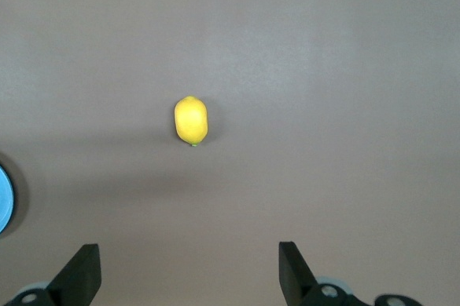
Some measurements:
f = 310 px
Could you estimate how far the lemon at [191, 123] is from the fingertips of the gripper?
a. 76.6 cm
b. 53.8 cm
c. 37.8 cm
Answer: c
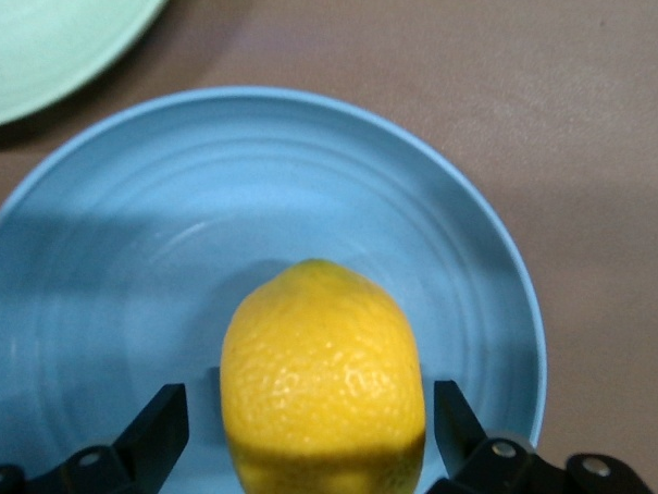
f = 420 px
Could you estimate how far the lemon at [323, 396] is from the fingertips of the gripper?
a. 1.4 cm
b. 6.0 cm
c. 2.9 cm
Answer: b
